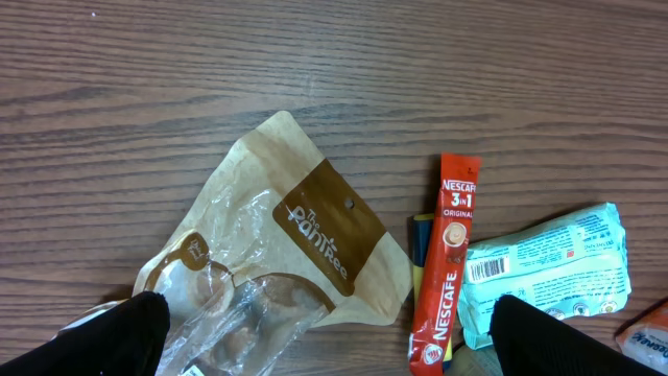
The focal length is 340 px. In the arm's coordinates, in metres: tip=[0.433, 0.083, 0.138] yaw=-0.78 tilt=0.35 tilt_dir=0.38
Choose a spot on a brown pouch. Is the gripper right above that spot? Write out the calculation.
Brown pouch: at (314, 221)
Going straight down, the gripper lands at: (305, 225)
Offset right in the picture ≈ 0.006 m
Offset up in the picture ≈ 0.001 m
Picture right, in the arm's axes = (cos(yaw), sin(yaw)) = (cos(-0.78), sin(-0.78)) = (0.711, -0.703)
Picture up, in the arm's axes = (-sin(yaw), cos(yaw)) = (0.703, 0.711)
Move = offset right × picture right + offset up × picture up = 0.006 × (0.711, -0.703) + 0.001 × (0.703, 0.711) = (0.005, -0.004) m
Target = tip + move = (0.433, 0.083) + (0.005, -0.004) = (0.438, 0.079) m
Length of the move = √(0.005² + (-0.004)²) = 0.006 m
Lined up (within 0.02 m)? 0.006 < 0.02, so yes
